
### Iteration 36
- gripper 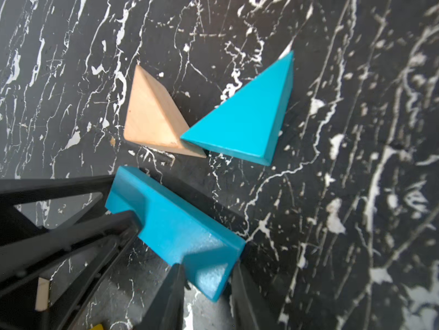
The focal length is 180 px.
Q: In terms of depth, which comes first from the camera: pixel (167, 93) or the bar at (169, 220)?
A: the bar at (169, 220)
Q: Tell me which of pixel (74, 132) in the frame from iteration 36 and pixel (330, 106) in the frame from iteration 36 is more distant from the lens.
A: pixel (74, 132) in the frame from iteration 36
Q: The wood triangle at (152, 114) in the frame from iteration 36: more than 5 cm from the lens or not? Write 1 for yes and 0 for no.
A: 1

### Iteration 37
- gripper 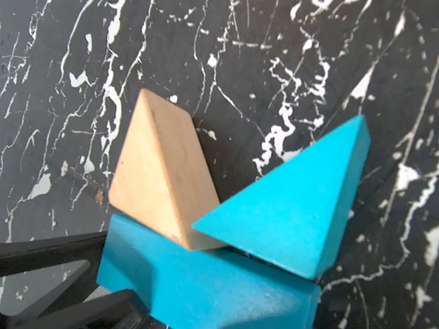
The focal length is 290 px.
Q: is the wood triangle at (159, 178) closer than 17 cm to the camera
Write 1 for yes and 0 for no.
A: 1
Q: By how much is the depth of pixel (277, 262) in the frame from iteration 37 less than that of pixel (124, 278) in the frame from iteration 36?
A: 5.4 cm
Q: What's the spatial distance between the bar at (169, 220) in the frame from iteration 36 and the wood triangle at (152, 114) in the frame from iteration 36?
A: 5.1 cm
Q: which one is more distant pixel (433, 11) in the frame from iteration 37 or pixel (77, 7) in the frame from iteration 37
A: pixel (77, 7) in the frame from iteration 37
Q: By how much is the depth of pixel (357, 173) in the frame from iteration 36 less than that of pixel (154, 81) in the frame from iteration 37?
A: 6.5 cm
